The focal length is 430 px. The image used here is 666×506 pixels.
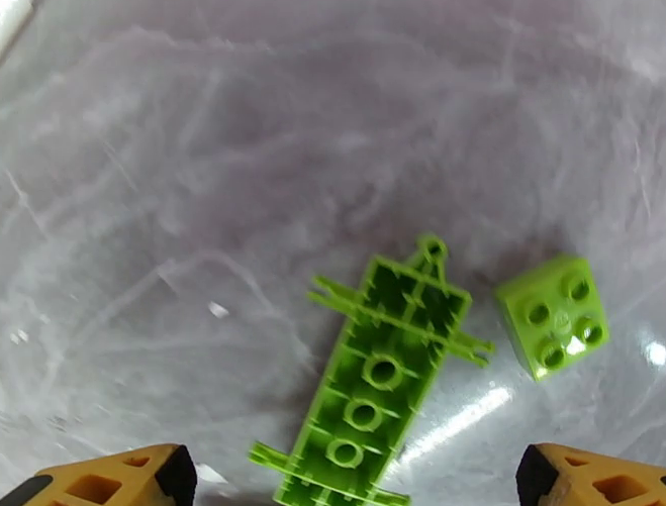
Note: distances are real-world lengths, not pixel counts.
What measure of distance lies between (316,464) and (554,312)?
0.307 ft

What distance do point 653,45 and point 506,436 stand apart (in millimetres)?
177

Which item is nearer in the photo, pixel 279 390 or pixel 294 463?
pixel 294 463

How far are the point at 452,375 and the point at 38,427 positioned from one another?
0.217 metres

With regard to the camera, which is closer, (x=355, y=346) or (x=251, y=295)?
(x=355, y=346)

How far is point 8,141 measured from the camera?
0.526 ft

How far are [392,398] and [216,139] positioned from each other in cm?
10.8

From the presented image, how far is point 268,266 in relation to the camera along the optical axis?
14.9 centimetres

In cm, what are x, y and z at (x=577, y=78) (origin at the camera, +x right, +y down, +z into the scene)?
(9.1, -6.7, 12.8)

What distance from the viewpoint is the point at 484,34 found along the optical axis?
13.2 cm

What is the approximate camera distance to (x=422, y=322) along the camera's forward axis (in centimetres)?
12.2

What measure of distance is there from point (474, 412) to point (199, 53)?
173mm

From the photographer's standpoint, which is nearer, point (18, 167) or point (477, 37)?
point (477, 37)

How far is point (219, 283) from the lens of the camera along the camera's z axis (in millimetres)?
151

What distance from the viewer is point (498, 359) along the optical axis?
14.2cm

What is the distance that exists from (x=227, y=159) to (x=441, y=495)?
0.156m

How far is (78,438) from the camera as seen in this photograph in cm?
17.0

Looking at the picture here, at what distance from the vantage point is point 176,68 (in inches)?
5.76

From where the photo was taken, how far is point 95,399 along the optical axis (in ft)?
0.541

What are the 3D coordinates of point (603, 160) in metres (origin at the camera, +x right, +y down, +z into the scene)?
(0.100, -0.035, 0.130)

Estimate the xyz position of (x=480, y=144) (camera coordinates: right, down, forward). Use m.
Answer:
(0.050, -0.037, 0.136)
